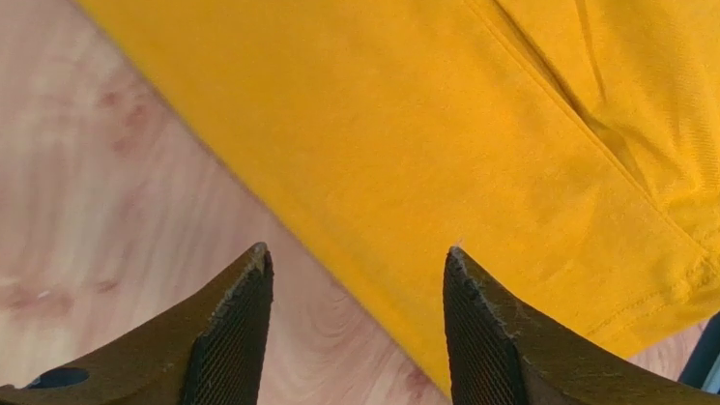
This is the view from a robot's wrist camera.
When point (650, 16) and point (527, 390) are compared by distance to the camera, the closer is point (527, 390).
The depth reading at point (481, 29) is 9.7 in.
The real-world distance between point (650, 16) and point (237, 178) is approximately 7.0 in.
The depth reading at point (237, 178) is 10.1 in.
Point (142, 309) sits 10.5 in from the camera.
